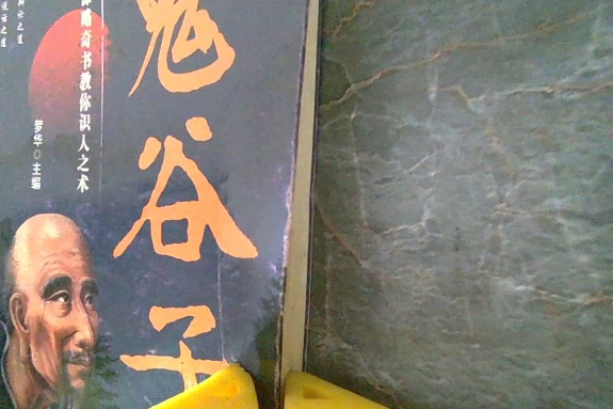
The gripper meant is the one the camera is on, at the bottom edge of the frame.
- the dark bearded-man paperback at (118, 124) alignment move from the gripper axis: left by 4.1 cm and up by 5.1 cm
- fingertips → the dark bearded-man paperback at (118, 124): 7.7 cm
